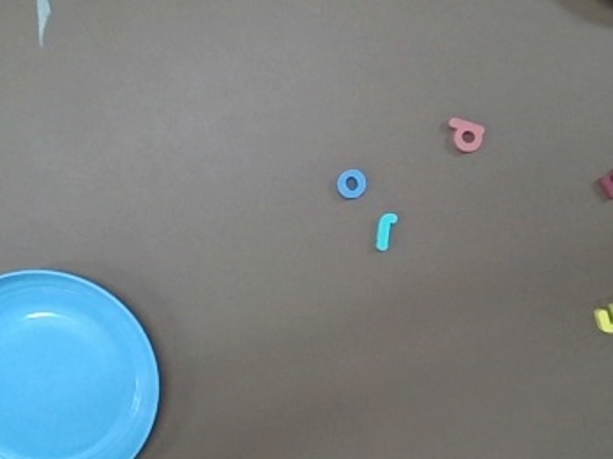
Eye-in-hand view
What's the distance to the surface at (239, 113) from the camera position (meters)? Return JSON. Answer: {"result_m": 0.588}
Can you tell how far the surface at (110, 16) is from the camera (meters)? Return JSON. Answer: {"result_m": 0.572}
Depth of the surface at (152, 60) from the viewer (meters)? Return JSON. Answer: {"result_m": 0.577}
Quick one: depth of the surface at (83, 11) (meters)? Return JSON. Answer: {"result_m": 0.569}
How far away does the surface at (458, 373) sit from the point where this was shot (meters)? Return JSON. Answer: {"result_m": 0.618}
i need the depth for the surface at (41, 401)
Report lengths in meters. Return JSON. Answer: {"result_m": 0.559}
